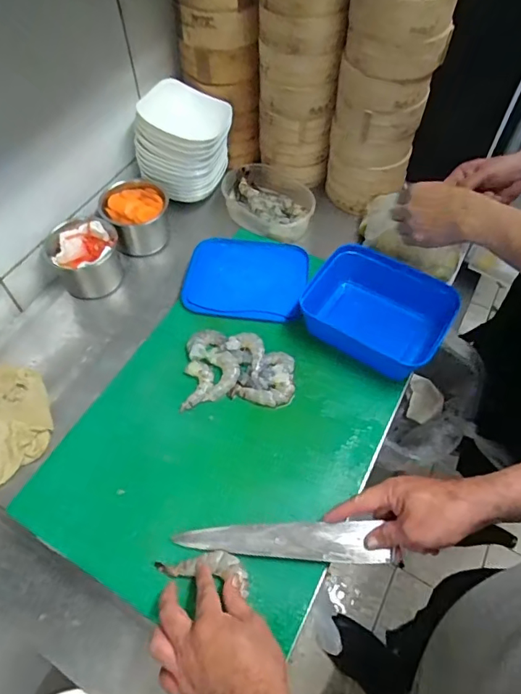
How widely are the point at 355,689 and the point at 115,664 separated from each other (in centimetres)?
100.7

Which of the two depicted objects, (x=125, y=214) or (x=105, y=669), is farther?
(x=125, y=214)

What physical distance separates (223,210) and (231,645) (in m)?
0.763

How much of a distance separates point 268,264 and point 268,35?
1.226 ft

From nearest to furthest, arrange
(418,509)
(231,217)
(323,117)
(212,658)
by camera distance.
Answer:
(212,658), (418,509), (323,117), (231,217)

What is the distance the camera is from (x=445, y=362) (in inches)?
46.09

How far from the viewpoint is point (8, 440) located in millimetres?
643

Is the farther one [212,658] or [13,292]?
[13,292]

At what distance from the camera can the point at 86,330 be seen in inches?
31.38

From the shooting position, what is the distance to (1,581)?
61.8cm

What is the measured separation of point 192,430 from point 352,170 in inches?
22.08

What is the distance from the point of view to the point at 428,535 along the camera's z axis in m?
0.524

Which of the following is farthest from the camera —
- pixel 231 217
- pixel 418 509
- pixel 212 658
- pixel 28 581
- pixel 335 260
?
pixel 231 217

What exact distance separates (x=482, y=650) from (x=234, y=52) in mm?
881

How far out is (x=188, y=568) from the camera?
0.571 meters

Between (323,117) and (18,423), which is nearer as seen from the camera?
(18,423)

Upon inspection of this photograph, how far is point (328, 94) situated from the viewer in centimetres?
83.5

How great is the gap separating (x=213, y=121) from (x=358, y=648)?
1361 millimetres

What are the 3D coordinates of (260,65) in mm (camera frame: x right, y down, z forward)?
(-1, -503, 828)

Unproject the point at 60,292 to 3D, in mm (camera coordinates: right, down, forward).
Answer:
(-364, -101, 852)

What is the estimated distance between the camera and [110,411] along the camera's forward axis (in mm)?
696

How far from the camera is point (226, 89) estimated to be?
0.878 m

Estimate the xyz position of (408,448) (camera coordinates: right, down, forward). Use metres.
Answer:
(0.305, 0.207, 1.017)
